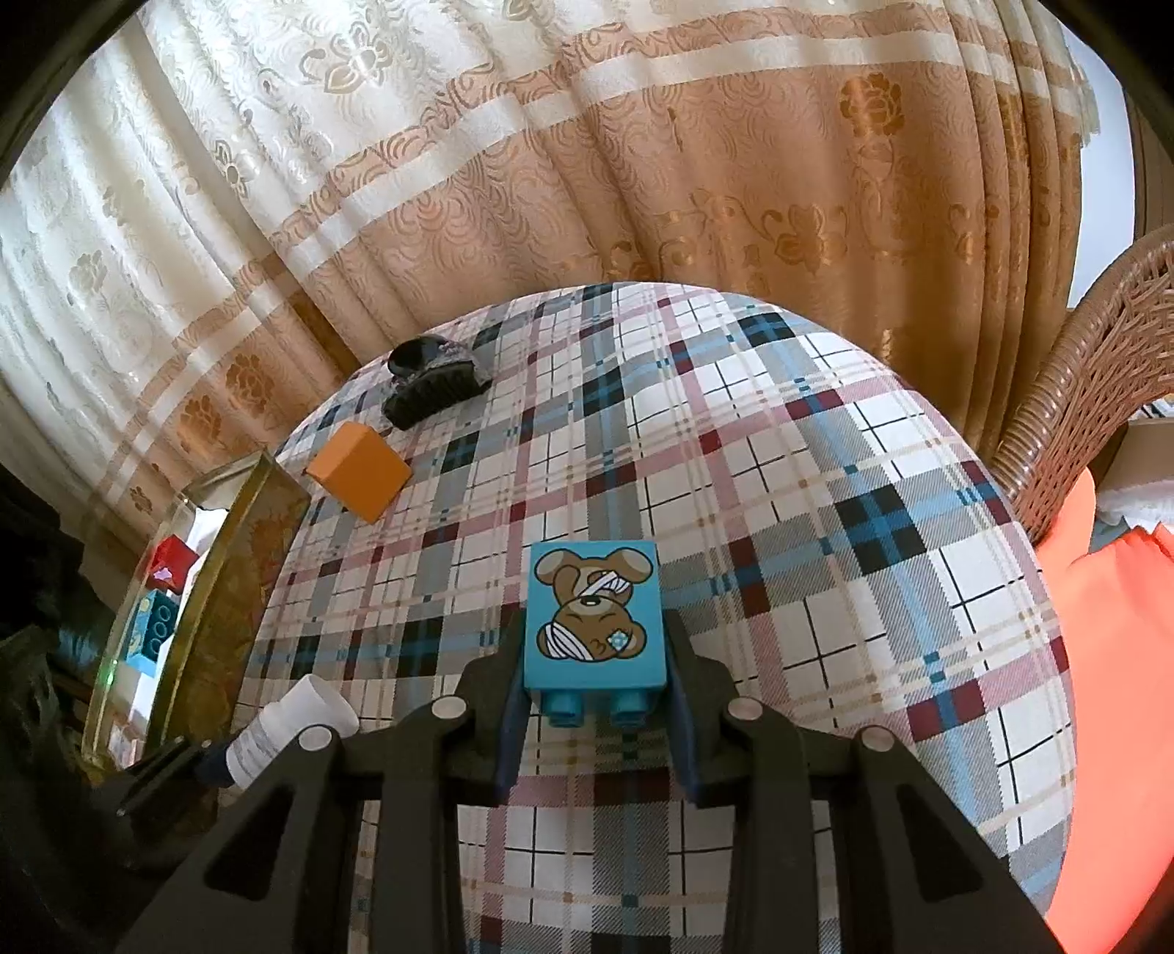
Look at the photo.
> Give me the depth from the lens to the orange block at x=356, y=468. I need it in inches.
About 8.3 inches from the camera.
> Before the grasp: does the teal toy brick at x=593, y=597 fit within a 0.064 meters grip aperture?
yes
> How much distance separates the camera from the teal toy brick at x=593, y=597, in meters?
That's 0.106 meters.
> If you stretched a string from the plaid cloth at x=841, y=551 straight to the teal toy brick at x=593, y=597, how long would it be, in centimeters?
My estimate is 7.0 centimeters.
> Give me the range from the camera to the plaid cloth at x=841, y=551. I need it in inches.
The plaid cloth at x=841, y=551 sits about 4.4 inches away.
